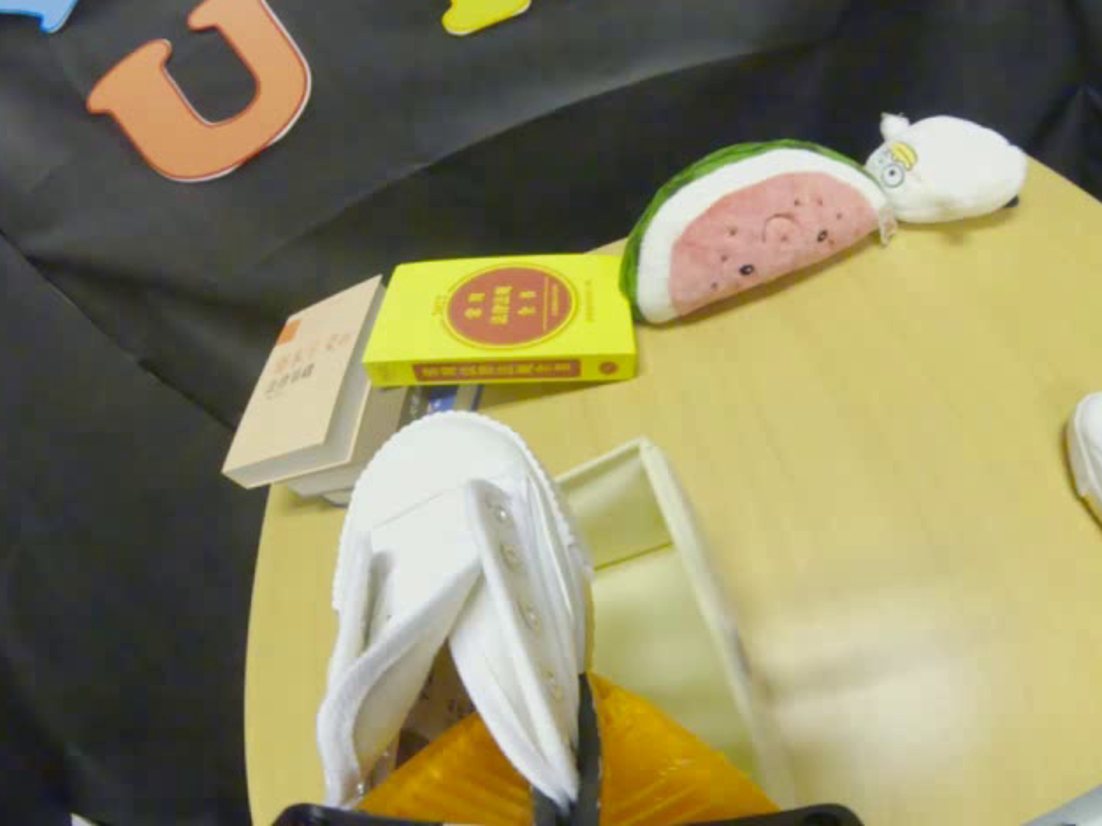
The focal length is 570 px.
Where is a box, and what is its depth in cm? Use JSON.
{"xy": [510, 318], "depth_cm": 54.9}
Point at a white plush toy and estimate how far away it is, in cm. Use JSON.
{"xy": [948, 169], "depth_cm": 44.8}
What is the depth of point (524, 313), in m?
0.55
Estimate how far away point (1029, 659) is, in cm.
25.6
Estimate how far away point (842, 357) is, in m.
0.48
